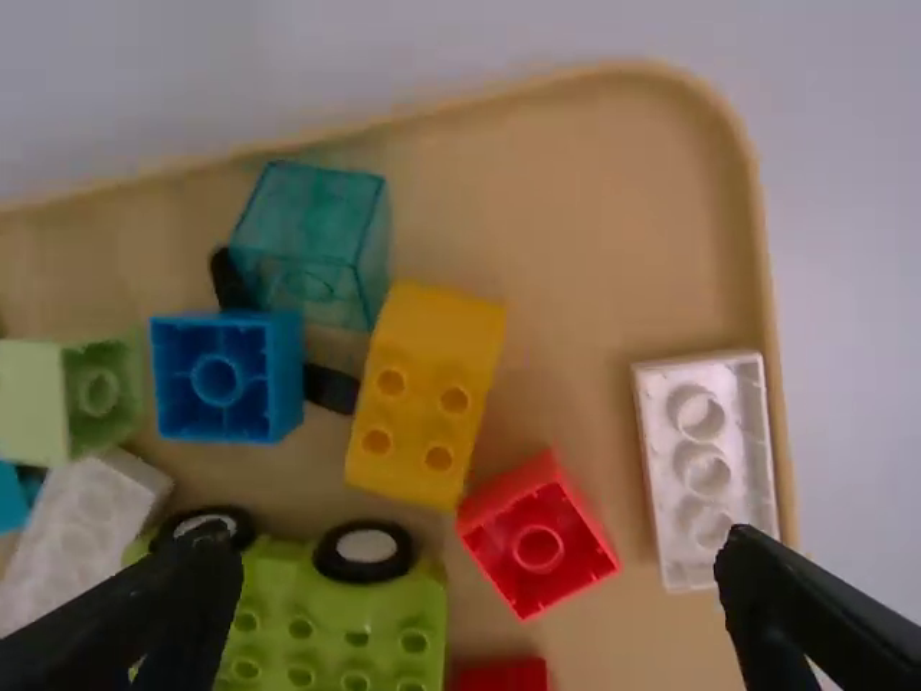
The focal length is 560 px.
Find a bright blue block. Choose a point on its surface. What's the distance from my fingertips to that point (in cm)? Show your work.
Where the fingertips would meet: at (475, 554), depth ≈ 9.5 cm
Bright blue block: at (229, 379), depth ≈ 14.6 cm
Ahead = object depth - fingertip depth = 14.6 - 9.5 = 5.1 cm
Right of the fingertips ≈ -6.4 cm
Down from the fingertips ≈ -2.7 cm
Straight-line distance = sqrt(ahead^2 + right^2 + down^2) = sqrt(5.1^2 + (-6.4)^2 + (-2.7)^2) = 8.6 cm
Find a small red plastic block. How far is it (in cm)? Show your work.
Position in the image: (538, 533)
Edge pixels: (495, 480), (570, 595)
Size in pixels = sqrt((570 - 495)^2 + (595 - 480)^2) = 137 px
Real size ≈ 3.6 cm
Distance = focal length * real size / size in pixels = 560 * 3.6 / 137 = 14.7 cm
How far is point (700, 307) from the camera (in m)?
0.153
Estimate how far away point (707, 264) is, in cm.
15.1
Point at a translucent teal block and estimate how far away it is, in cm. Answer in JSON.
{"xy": [310, 239], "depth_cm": 13.7}
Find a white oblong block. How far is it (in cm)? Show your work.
Position in the image: (704, 468)
Edge pixels: (647, 479), (773, 465)
Size in pixels = sqrt((773 - 647)^2 + (479 - 465)^2) = 127 px
Real size ≈ 3.3 cm
Distance = focal length * real size / size in pixels = 560 * 3.3 / 127 = 14.6 cm
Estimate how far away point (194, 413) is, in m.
0.147
